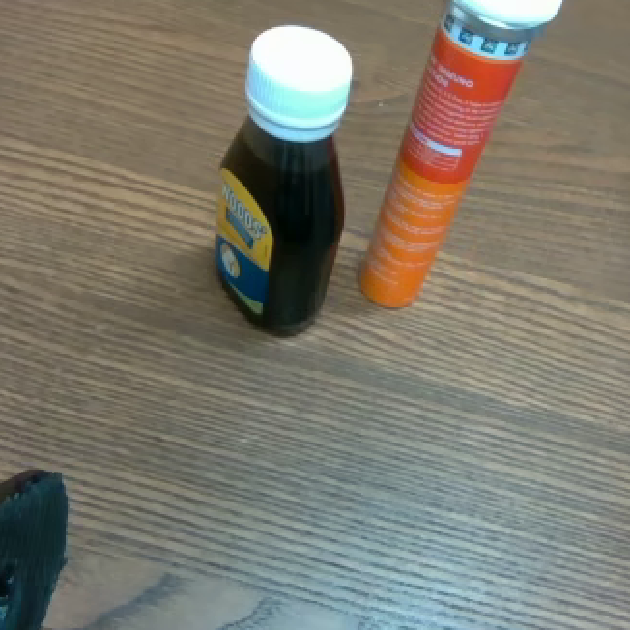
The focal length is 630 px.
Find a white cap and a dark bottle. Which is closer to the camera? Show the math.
White cap: at (298, 78), depth ≈ 17.2 cm
Dark bottle: at (281, 196), depth ≈ 19.9 cm
Compare the depths: 17.2 < 19.9
Answer: white cap
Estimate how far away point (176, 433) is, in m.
0.218
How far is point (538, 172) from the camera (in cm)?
35.3
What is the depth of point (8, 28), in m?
0.338
